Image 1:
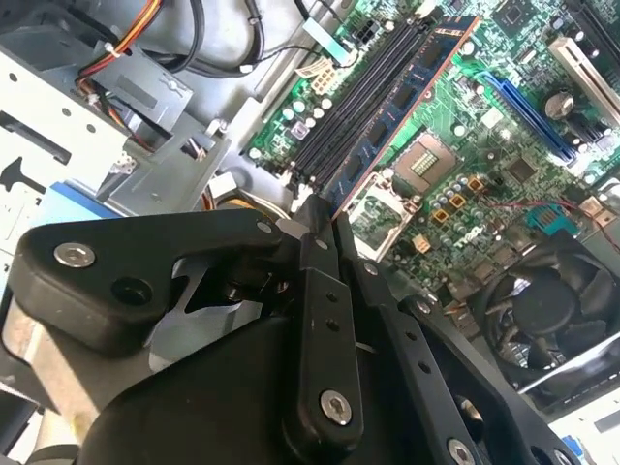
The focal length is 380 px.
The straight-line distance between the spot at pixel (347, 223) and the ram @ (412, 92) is 54 mm.
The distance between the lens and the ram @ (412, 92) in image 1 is 142 mm.
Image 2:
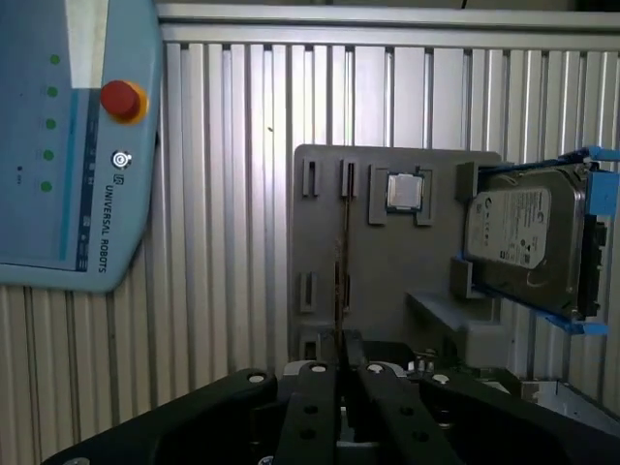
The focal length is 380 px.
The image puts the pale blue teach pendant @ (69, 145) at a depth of 335 mm.
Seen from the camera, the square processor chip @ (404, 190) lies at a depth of 363 mm.
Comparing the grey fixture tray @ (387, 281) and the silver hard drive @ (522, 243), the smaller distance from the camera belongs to the silver hard drive.
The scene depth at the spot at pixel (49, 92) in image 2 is 331 mm.
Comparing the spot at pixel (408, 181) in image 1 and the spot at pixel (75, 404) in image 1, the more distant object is the spot at pixel (408, 181) in image 1.
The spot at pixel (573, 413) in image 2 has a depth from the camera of 367 mm.
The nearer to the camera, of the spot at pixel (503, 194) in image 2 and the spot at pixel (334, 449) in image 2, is the spot at pixel (334, 449) in image 2.
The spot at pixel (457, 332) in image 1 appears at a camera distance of 109 mm.
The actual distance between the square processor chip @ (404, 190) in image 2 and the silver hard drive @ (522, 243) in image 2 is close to 116 mm.
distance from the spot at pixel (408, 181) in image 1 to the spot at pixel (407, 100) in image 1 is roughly 177 mm
